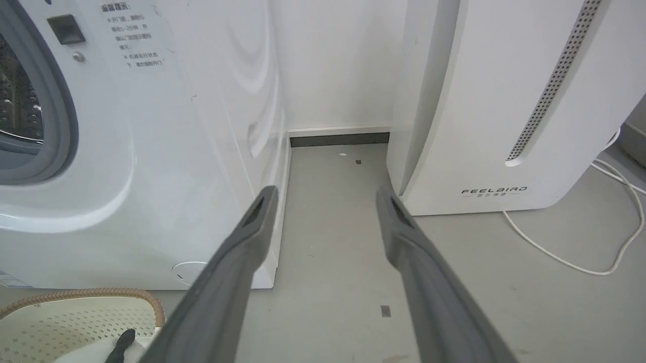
Estimate the distance from the camera to the point at 187,75. Give it in cm.
Answer:
20.9 centimeters
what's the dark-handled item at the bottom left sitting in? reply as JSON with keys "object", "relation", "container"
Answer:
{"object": "dark-handled item", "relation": "in", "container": "basket"}
Where along the depth axis is the point at 326,254, counting from the camera (cm)?
Answer:
57.3 centimeters
How far does the camera sit from the white FEELBIRD appliance located at 504,101 (cm)?
Answer:
39.2 centimeters
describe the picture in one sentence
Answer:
A gripper's two dark fingers point at a grey floor between a white front-loading washing machine on the left and a white appliance with a cable on the right, with part of a basket at the bottom left.
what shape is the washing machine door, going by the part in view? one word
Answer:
round
